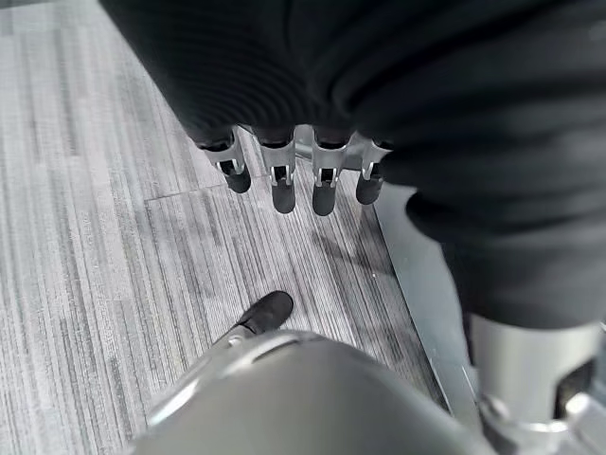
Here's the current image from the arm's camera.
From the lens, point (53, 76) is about 55.5 centimeters away.
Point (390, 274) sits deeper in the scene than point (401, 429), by 48.8 centimeters.
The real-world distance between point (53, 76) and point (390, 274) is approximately 75.3 centimeters.
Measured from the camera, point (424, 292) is 59.2 centimeters away.
